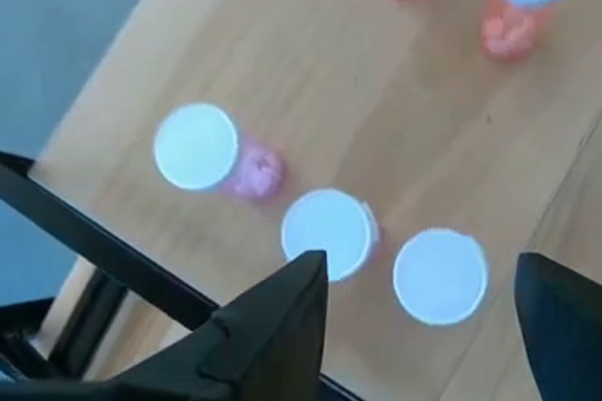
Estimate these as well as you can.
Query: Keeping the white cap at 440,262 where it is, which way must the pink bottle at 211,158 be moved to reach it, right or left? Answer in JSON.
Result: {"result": "right"}
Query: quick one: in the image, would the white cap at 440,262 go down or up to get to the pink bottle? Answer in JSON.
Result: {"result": "up"}
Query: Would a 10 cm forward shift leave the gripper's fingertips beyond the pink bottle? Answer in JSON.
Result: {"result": true}
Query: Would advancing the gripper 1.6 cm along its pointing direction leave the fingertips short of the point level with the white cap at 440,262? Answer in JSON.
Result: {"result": true}
